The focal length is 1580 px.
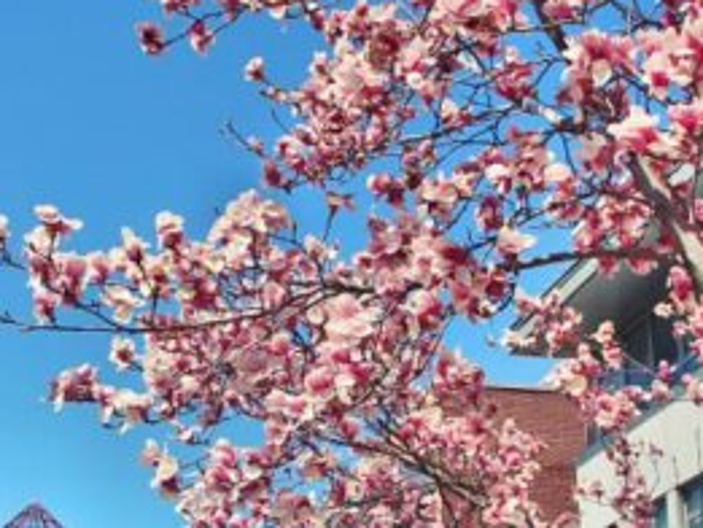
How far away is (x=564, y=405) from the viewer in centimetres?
2944

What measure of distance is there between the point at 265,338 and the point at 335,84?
0.96 m

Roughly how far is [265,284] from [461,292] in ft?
3.84

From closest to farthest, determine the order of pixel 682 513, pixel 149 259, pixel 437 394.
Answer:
pixel 149 259 < pixel 437 394 < pixel 682 513

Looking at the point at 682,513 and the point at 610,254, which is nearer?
the point at 610,254

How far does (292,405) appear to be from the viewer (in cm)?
589

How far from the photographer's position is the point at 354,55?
5589 millimetres

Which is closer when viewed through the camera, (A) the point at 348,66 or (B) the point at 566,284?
(A) the point at 348,66

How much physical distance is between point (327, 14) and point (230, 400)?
62.0 inches

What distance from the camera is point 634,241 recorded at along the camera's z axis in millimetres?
5535

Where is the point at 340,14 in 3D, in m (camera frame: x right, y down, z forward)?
(-0.04, -0.93, 6.04)

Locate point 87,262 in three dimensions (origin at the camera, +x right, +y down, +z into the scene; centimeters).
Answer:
(-93, 0, 563)

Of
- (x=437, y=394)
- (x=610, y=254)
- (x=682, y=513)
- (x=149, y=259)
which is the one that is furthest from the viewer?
(x=682, y=513)

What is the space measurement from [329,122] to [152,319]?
111 centimetres

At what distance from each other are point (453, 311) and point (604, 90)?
912 mm

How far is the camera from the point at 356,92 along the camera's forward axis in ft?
17.7

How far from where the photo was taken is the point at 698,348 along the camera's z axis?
340 inches

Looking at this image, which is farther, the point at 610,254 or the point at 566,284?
the point at 566,284

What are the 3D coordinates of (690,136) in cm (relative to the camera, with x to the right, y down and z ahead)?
(82, -31, 383)

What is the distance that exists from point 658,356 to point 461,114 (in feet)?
56.2

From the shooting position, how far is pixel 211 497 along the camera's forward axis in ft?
23.0

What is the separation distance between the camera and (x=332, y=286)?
17.9ft

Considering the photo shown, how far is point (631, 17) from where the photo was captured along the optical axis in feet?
17.4
